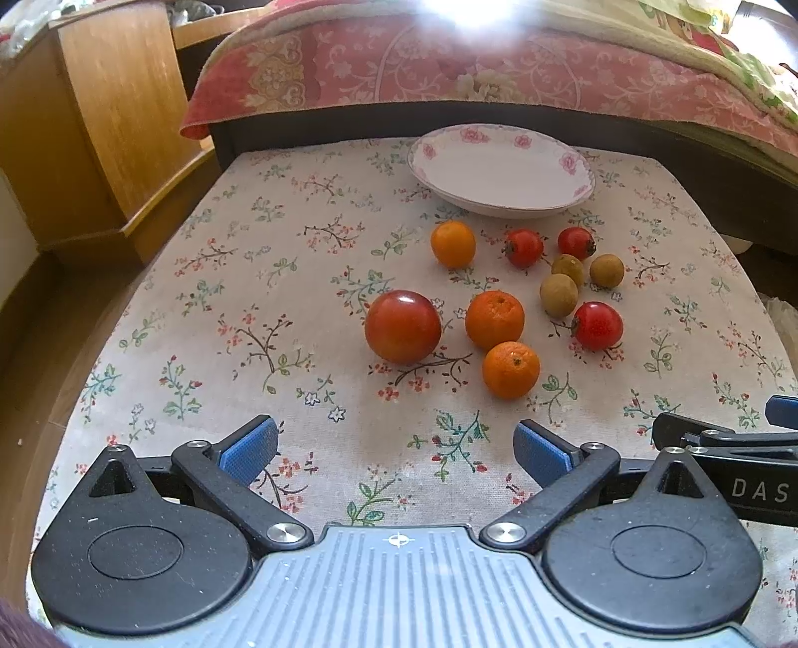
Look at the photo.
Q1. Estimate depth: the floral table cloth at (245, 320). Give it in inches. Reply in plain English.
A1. From the viewpoint of this photo, the floral table cloth at (245, 320) is 9.8 in away.

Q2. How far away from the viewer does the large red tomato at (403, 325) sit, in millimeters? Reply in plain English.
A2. From where the picture was taken, the large red tomato at (403, 325) is about 197 mm away.

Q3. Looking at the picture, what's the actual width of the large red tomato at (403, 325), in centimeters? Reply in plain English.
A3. To grasp the large red tomato at (403, 325), the gripper must open about 4.2 cm.

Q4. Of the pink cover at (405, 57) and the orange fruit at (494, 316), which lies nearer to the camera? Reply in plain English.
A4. Of the pink cover at (405, 57) and the orange fruit at (494, 316), the lower depth value goes to the orange fruit.

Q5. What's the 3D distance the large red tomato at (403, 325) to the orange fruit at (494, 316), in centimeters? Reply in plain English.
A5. The direct distance between the large red tomato at (403, 325) and the orange fruit at (494, 316) works out to 5.3 cm.

